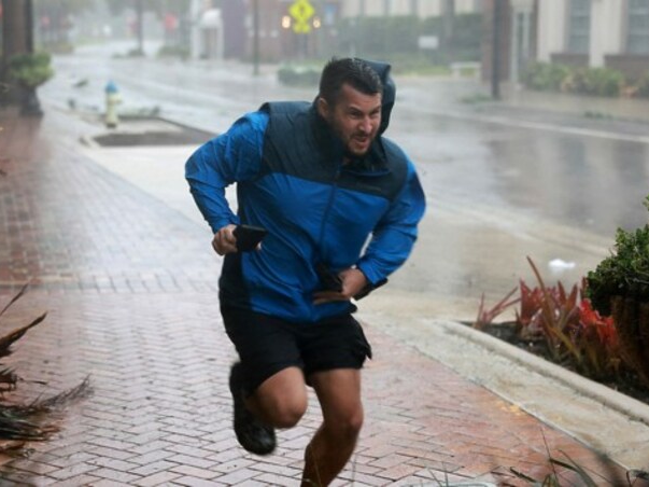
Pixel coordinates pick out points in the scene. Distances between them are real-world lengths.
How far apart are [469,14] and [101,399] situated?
53.3m

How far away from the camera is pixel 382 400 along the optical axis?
657 cm

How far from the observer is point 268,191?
172 inches

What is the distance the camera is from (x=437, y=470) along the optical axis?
17.4 feet

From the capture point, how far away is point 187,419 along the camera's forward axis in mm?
6096

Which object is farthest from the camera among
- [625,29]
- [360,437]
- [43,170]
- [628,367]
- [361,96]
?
[625,29]

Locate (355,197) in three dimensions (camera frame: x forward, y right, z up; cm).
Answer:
(436, 11, 16)

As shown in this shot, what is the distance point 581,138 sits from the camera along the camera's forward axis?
2471cm

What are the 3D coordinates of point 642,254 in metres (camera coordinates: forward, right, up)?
(4.89, 1.21, -0.04)

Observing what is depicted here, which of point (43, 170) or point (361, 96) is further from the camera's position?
point (43, 170)

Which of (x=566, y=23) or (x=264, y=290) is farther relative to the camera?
(x=566, y=23)

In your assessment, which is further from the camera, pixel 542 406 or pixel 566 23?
pixel 566 23

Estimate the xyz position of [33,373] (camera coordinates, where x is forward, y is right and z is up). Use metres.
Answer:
(6.90, -1.59, -0.71)

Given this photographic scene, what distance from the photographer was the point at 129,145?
21.9 metres

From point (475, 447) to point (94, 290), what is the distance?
4.50 m

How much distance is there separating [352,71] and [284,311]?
2.80ft

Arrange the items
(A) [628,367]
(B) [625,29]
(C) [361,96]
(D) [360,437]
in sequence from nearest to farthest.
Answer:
1. (C) [361,96]
2. (D) [360,437]
3. (A) [628,367]
4. (B) [625,29]

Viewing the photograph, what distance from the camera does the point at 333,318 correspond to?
14.7ft

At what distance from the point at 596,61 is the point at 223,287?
3787 cm

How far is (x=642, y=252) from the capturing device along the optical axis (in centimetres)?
490

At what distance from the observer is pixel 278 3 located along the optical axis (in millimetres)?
72890

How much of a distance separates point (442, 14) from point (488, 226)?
48.3m

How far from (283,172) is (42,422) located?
2121 mm
